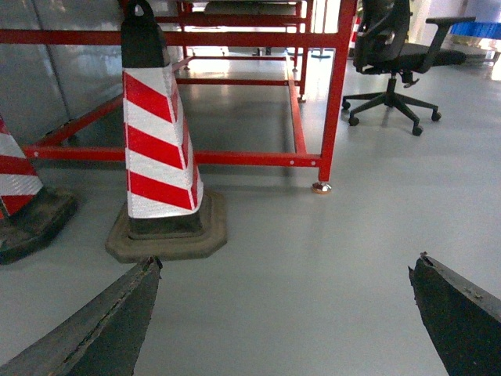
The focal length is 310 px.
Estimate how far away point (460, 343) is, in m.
0.08
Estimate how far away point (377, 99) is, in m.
1.94
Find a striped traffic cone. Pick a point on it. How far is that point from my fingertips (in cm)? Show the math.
Where the fingertips would meet: pixel (282, 266), depth: about 10.1 cm
Striped traffic cone: pixel (171, 219), depth: about 94.3 cm
Forward = object depth - fingertip depth = 94.3 - 10.1 = 84.2 cm
Right of the fingertips: about -26.0 cm
Down from the fingertips: about 5.1 cm
Distance = sqrt(forward^2 + right^2 + down^2) = sqrt(84.2^2 + (-26.0)^2 + 5.1^2) = 88.3 cm
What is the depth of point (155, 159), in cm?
86.4
